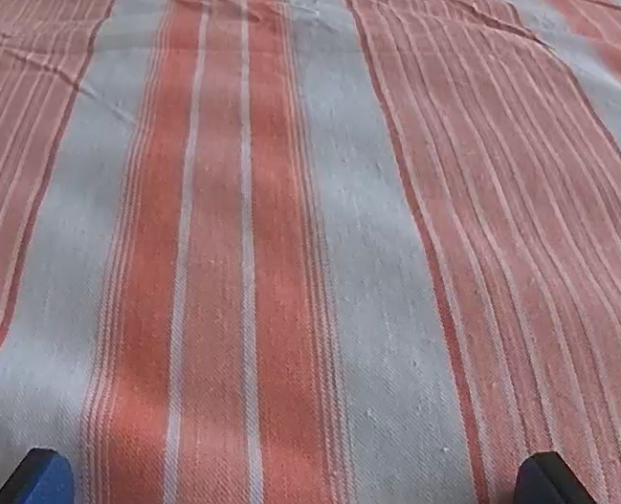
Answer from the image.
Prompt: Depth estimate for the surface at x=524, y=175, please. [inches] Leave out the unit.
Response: 6.5

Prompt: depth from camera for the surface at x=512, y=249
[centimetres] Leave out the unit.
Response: 14.5

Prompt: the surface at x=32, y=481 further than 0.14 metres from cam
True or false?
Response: False.

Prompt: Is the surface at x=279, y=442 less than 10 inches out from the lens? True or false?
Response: True.

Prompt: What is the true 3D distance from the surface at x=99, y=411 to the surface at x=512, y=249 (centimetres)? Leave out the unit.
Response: 10.7

